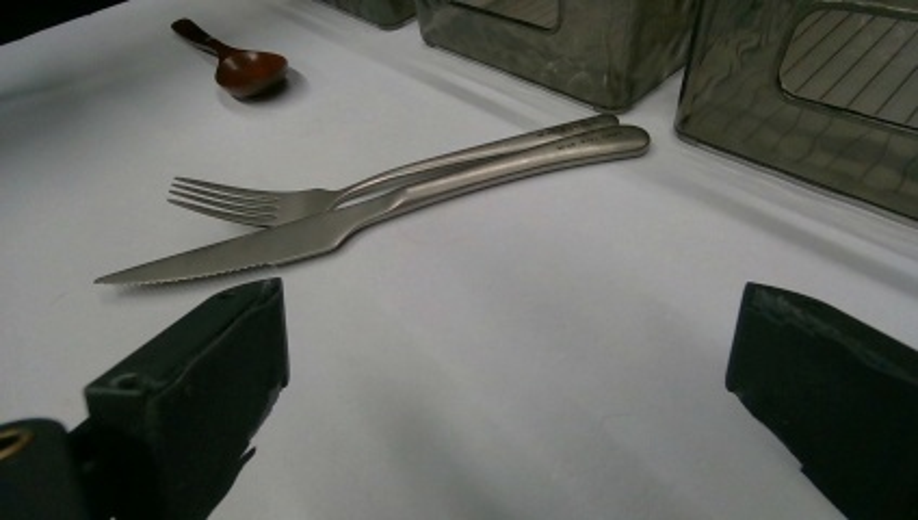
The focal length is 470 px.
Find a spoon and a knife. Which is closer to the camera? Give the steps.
Spoon: at (250, 70), depth ~ 27.2 cm
Knife: at (310, 237), depth ~ 18.7 cm
Depths: 18.7 < 27.2
Closer: knife
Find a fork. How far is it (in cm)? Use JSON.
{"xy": [247, 206], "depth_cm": 20.5}
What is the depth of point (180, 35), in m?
0.350
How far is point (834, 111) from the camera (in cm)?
15.4
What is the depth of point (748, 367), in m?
0.077
